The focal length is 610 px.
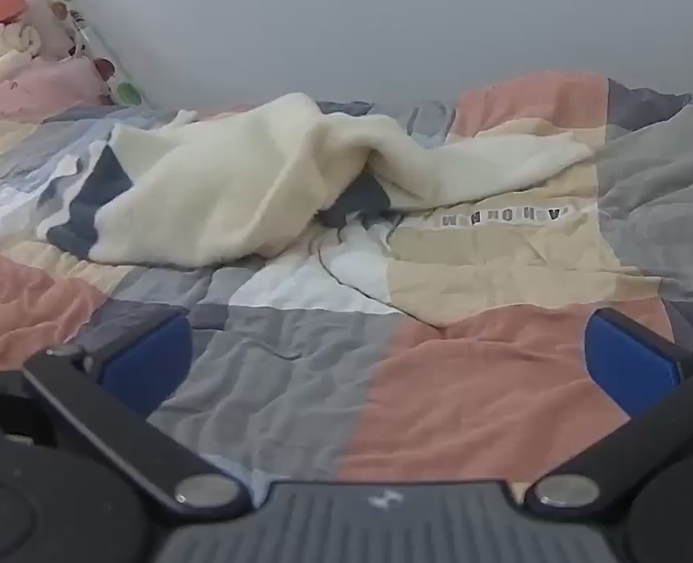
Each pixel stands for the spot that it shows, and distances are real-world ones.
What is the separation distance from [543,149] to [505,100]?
163 mm

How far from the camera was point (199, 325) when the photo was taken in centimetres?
53.7

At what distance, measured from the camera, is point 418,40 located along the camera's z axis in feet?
5.75

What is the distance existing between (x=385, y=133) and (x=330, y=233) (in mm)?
118

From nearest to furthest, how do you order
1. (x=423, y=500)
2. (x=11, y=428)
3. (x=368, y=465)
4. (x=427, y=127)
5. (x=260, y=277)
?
(x=423, y=500)
(x=11, y=428)
(x=368, y=465)
(x=260, y=277)
(x=427, y=127)

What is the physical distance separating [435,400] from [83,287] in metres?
0.39

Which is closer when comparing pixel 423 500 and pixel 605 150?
pixel 423 500

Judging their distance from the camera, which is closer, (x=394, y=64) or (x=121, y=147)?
(x=121, y=147)

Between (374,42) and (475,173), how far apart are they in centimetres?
126.6

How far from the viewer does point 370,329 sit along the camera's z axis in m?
0.50

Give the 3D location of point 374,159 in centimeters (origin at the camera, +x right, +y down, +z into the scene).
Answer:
(2.9, -12.6, 62.6)

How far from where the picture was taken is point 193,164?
671 mm

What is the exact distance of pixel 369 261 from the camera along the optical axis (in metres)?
0.56

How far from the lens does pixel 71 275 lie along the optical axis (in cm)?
62.8

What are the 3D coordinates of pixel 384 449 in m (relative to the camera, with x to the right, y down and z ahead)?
(0.023, 0.112, 0.398)

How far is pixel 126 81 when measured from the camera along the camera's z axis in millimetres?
1999

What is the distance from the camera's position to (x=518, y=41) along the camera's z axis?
168.6 centimetres

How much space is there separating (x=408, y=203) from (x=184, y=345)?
535 millimetres

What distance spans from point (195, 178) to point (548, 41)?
140.4 centimetres

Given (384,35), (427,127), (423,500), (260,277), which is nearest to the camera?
(423,500)

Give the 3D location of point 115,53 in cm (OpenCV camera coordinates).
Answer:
(-84.9, -78.8, 199.2)

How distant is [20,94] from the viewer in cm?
165.3
